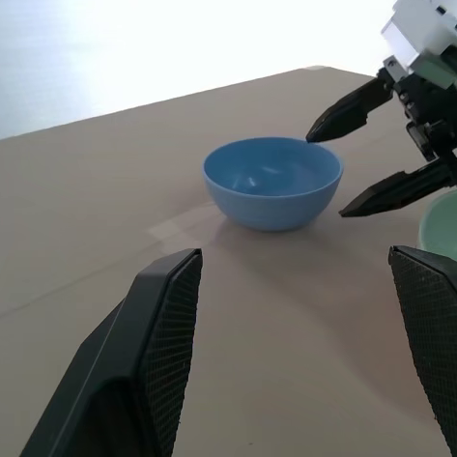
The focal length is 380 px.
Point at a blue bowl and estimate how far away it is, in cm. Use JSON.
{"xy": [271, 184], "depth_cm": 40.3}
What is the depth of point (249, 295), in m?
0.28
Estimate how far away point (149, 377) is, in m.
0.06
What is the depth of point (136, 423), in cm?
6.2
